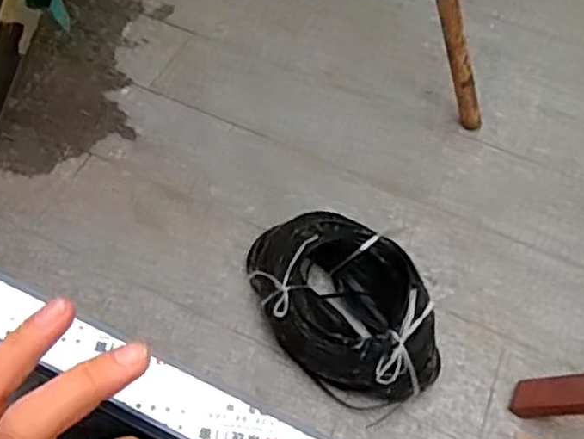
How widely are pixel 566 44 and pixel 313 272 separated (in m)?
1.342

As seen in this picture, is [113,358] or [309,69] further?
[309,69]

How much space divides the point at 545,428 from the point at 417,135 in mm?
859

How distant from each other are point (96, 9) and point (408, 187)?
1.141 m

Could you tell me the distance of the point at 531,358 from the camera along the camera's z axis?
5.283ft

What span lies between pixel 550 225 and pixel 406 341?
66.7cm

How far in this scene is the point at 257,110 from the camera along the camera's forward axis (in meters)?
1.894

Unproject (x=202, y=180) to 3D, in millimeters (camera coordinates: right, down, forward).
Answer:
(-241, -105, 1759)

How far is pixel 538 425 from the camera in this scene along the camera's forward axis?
1.503m

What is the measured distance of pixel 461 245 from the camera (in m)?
1.766

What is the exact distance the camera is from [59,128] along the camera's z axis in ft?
5.857

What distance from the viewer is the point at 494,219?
1.832 meters

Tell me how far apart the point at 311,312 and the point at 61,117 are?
0.904 metres

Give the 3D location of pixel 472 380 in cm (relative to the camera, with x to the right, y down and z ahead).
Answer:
(40.7, 36.5, 155.2)

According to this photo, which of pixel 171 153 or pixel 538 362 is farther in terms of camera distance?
pixel 171 153

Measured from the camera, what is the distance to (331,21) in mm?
2192

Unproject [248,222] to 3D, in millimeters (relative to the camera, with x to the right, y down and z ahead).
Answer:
(-114, 8, 1694)

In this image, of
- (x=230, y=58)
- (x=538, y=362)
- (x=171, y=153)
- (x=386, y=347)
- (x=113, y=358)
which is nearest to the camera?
(x=113, y=358)

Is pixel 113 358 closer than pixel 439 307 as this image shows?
Yes

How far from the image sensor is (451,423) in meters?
1.484

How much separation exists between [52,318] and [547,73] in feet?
7.320

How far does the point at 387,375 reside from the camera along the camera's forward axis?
137.6 centimetres

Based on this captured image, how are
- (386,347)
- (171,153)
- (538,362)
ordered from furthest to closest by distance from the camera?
(171,153), (538,362), (386,347)
